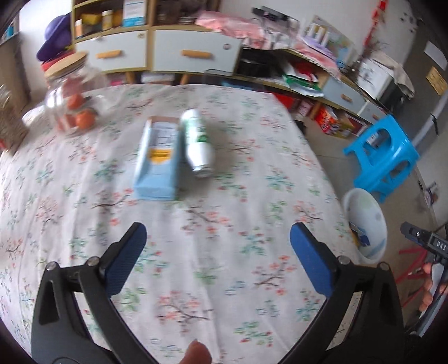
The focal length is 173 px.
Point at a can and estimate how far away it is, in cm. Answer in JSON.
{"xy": [198, 143], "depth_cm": 22.0}
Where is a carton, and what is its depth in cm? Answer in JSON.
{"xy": [158, 162], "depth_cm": 19.1}
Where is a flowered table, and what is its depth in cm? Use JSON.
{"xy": [238, 308], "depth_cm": 14.6}
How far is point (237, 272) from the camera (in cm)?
17.1
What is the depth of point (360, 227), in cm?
34.5
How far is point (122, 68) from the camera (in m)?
0.579
